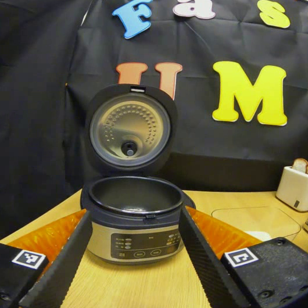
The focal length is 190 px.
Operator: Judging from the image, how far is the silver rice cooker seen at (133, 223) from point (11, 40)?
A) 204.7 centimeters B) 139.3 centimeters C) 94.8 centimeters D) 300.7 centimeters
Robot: C
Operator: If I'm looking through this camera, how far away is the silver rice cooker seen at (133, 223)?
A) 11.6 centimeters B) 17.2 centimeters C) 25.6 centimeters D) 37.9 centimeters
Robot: C
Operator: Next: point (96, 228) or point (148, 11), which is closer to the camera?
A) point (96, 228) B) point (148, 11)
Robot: A
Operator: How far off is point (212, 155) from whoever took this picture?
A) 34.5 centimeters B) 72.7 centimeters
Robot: B
